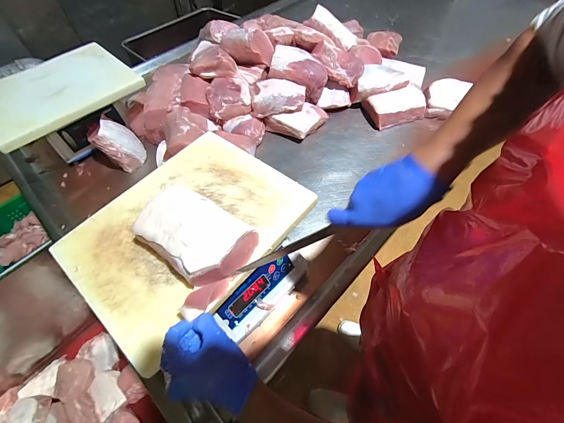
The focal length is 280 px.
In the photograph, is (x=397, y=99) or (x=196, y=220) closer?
(x=196, y=220)

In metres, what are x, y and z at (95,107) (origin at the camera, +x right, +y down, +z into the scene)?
(-0.492, -0.274, 0.747)

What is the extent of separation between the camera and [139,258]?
18.63 inches

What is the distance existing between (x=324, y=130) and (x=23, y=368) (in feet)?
4.72

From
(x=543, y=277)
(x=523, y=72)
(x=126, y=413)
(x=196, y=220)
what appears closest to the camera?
(x=543, y=277)

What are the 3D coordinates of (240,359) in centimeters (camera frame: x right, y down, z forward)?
(-5.1, 18.3, 35.0)

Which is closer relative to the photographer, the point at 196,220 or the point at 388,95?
the point at 196,220

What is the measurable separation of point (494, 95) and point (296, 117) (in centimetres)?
58.1

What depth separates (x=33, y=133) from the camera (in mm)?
684

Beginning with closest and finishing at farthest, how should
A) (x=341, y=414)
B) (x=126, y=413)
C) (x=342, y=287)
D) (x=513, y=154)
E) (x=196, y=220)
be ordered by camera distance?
(x=513, y=154)
(x=196, y=220)
(x=342, y=287)
(x=126, y=413)
(x=341, y=414)

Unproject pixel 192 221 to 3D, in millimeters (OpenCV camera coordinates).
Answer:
(-139, 16, 439)

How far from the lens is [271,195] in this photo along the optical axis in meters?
0.53

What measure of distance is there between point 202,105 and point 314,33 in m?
0.45

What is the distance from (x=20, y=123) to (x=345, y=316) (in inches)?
54.82

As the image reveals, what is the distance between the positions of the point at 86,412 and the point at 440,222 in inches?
51.16

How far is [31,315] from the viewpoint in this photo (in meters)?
1.14

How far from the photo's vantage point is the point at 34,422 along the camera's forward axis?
38.02 inches

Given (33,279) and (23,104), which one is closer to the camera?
(23,104)

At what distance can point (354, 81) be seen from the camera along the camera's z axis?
0.90 m

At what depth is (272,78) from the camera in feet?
2.86

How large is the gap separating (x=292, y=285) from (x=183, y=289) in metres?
0.22

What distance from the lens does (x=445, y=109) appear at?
884 millimetres

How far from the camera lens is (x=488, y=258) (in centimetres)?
18.8
